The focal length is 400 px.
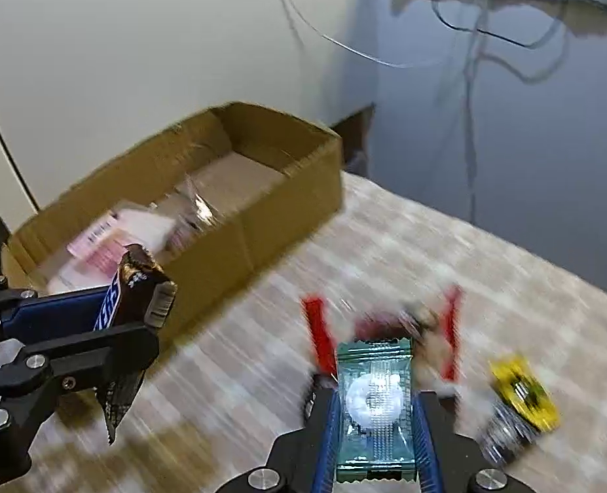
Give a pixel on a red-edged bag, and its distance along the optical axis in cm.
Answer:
[389,326], 20.1 cm

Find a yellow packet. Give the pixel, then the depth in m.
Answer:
(522, 393), 0.186 m

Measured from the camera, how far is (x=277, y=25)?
0.523 m

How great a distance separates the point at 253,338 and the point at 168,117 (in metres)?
0.342

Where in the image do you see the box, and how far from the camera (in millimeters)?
[237,239], 257 millimeters

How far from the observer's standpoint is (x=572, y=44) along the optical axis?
437 mm

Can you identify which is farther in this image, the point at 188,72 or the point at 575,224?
the point at 575,224

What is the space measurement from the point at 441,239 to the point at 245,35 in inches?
15.56

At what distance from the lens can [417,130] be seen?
2.435 ft

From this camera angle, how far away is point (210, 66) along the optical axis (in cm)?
48.0

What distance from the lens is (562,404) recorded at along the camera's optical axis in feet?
0.598

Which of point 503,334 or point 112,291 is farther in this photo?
point 503,334

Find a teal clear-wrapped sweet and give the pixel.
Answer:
(374, 410)

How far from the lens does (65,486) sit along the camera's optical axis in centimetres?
18.7

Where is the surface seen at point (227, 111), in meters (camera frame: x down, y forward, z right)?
(-0.136, 0.388, -0.079)

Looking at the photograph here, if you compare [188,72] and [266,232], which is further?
[188,72]

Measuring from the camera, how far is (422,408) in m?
0.100

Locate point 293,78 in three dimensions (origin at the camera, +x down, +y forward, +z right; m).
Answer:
(-0.263, 0.598, -0.023)

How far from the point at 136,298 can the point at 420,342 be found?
14.2 centimetres

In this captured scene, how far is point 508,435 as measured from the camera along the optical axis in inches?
6.71

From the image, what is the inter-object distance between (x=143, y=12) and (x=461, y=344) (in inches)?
18.00
